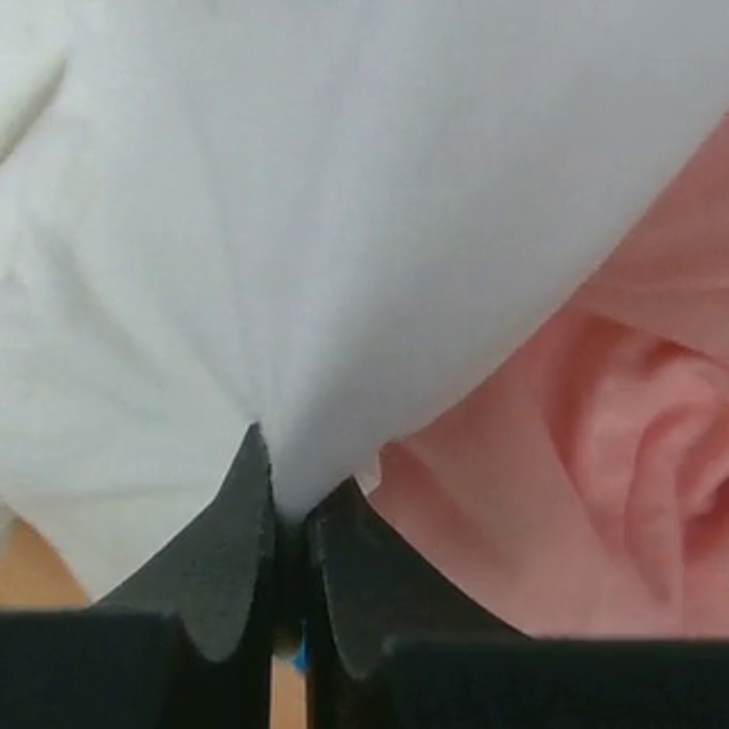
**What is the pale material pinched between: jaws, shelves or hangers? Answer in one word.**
Jaws

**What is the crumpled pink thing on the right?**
A piece of pink fabric

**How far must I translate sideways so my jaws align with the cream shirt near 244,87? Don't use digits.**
one centimetre to the left

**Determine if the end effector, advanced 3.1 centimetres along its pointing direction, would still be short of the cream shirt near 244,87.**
yes

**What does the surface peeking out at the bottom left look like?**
It is a plain orange-tan surface, a bit like wood.

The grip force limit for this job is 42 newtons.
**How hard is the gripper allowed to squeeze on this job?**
It may squeeze with up to 42 newtons.

